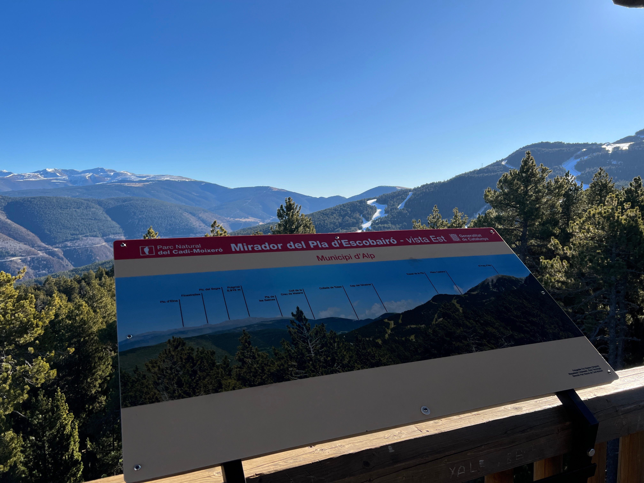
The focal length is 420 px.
More than 0.5 meters between the camera and the red header bar on sign?
[a] No
[b] Yes
[b]
Distance of the panoramic photo on panel from the lens?
[a] 2.96 meters
[b] 2.01 meters
[c] 1.37 meters
[d] 0.94 meters
[d]
For the log: distance between point column 288, row 323 and the red header bar on sign located at column 294, row 241?
[a] 1.06 meters
[b] 0.25 meters
[c] 0.52 meters
[b]
Could you tell me how far apart the panoramic photo on panel located at column 323, row 319 and point column 303, row 389 really are?
[a] 0.35 meters
[b] 0.17 meters
[c] 0.08 meters
[b]
Check whether the distance from the camera to point column 208, row 354 is below 0.47 meters.
[a] No
[b] Yes
[a]
What's the range from the camera to point column 500, row 368?
[a] 1.96 meters
[b] 0.95 meters
[c] 0.46 meters
[b]
Camera distance of point column 303, row 389?
[a] 0.18 meters
[b] 0.08 meters
[c] 0.38 meters
[d] 0.82 meters
[d]
